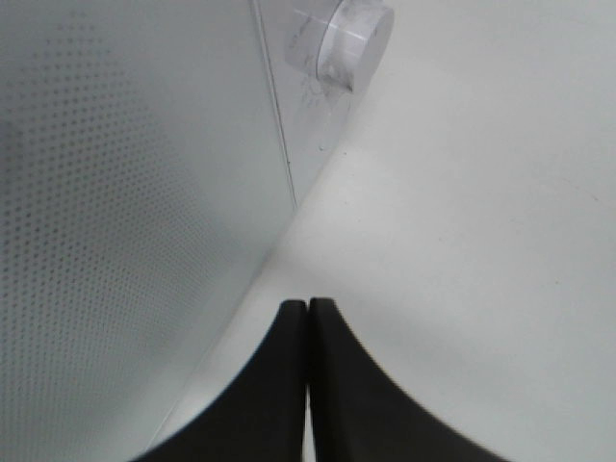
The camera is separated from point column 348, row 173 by 31.1cm.
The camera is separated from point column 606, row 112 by 32.0cm.
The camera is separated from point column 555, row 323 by 27.1cm.
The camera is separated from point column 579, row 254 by 28.6cm.
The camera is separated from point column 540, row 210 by 29.7cm.
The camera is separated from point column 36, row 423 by 14.6cm.
